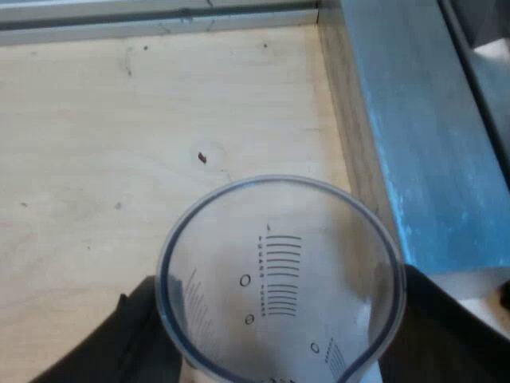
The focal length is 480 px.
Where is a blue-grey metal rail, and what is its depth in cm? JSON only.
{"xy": [414, 136], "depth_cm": 21.1}
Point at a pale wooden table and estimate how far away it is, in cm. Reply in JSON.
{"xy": [96, 120], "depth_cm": 27.3}
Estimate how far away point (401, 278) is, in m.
0.10
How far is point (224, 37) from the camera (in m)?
0.30
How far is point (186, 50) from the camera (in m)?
0.30
